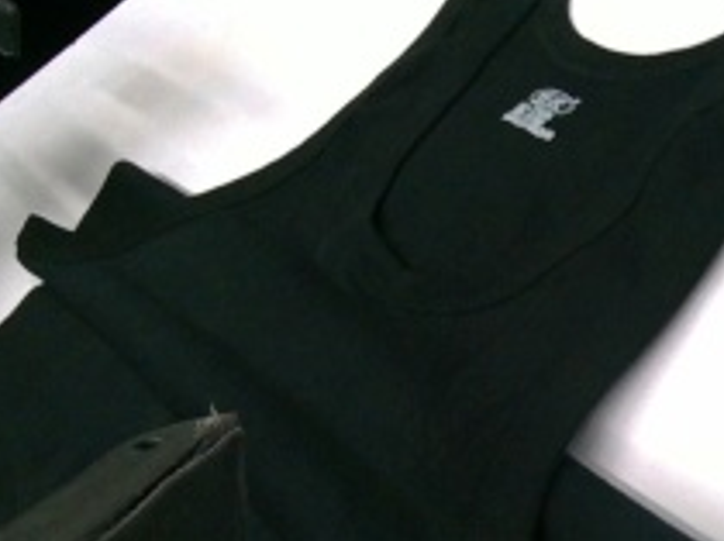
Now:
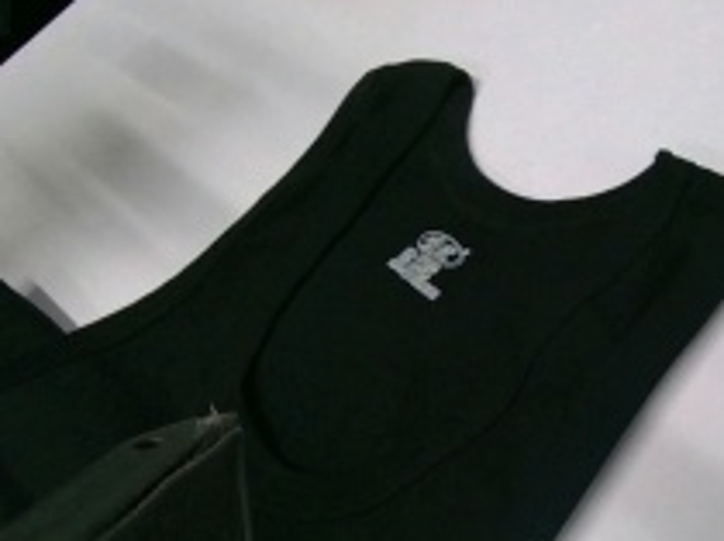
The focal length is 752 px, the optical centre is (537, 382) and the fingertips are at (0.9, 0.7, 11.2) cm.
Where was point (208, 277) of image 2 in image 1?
[331, 143]
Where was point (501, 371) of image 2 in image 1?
[618, 185]
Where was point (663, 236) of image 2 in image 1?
out of view
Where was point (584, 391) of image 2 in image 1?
[698, 191]
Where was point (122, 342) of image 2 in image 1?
[254, 198]
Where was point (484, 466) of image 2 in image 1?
[608, 257]
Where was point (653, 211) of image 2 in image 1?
out of view
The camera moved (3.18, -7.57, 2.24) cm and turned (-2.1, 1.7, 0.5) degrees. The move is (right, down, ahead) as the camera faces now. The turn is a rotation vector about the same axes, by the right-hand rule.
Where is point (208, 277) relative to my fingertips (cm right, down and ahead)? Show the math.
Same point in image 1: (331, 143)
Lens distortion: small
Without the rotation = (331, 143) rotated by (2.1, -1.7, -0.5) degrees = (302, 112)
Shift in y = 112 - 277 = -165 px
Pixels from centre = 112 - 382 = -270 px
Depth = (focal length * move down - pixels from centre * move ahead) / shift = (752 * (-7.57) - (-270) * 2.24) / (-165) = (-5692.64 - (-604.8)) / (-165) = -5087.84 / (-165) = 30.8 cm
Right of the camera = (x - centre x) * depth / focal length = (208 - 537) * 30.8 / 752 = -13.5 cm
Down from the camera = (y - centre y) * depth / focal length = (277 - 382) * 30.8 / 752 = -4.3 cm
Offset = (right, down, depth) - fingertips = (-13.5, -4.3, 30.8) - (0.9, 0.7, 11.2) = (-14.4, -5.0, 19.6) cm
If I closed now, would that point be between the fingertips? no
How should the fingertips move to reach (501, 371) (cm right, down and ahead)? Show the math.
Same point in image 1: (618, 185)
Lens distortion: small
Without the rotation = (618, 185) rotated by (2.1, -1.7, -0.5) degrees = (594, 155)
Shift in y = 155 - 371 = -216 px
Pixels from centre = 155 - 382 = -227 px
Depth = (focal length * move down - pixels from centre * move ahead) / shift = (752 * (-7.57) - (-227) * 2.24) / (-216) = (-5692.64 - (-508.48)) / (-216) = -5184.16 / (-216) = 24.0 cm
Right of the camera = (x - centre x) * depth / focal length = (501 - 537) * 24.0 / 752 = -1.1 cm
Down from the camera = (y - centre y) * depth / focal length = (371 - 382) * 24.0 / 752 = -0.4 cm
Offset = (right, down, depth) - fingertips = (-1.1, -0.4, 24.0) - (0.9, 0.7, 11.2) = (-2.0, -1.1, 12.8) cm
If I closed now, would that point be between the fingertips? no
